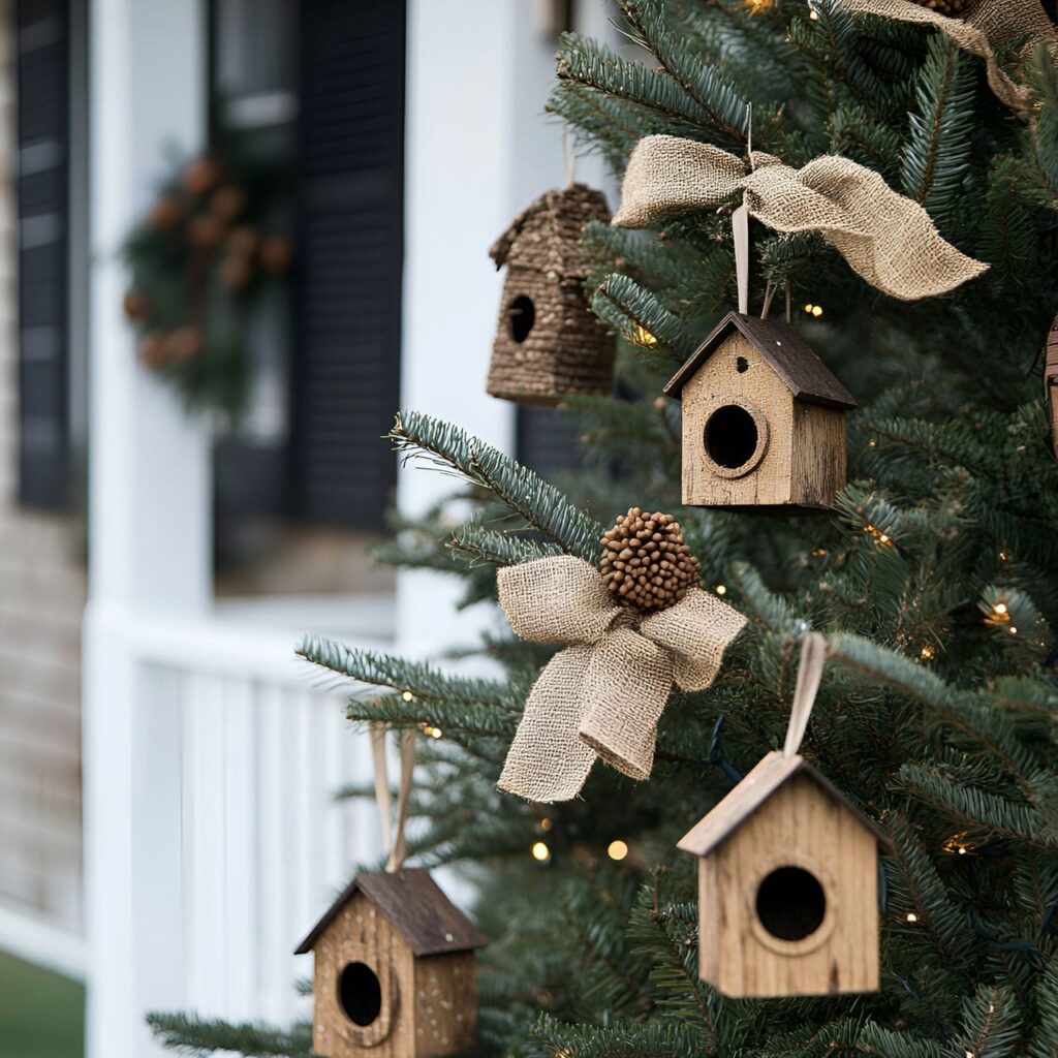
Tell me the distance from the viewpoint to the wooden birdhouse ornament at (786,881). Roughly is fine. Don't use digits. Eighty-eight centimetres
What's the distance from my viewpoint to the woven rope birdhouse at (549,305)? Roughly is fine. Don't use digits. One hundred eleven centimetres
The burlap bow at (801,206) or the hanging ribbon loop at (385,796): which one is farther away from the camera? The hanging ribbon loop
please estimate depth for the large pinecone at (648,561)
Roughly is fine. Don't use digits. Ninety centimetres
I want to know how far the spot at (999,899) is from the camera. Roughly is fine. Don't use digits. Ninety-six centimetres
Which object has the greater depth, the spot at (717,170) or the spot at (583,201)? The spot at (583,201)
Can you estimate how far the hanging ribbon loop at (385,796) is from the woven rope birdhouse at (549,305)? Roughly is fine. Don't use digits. Twenty-eight centimetres
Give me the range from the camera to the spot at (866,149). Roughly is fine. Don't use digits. Ninety-five centimetres
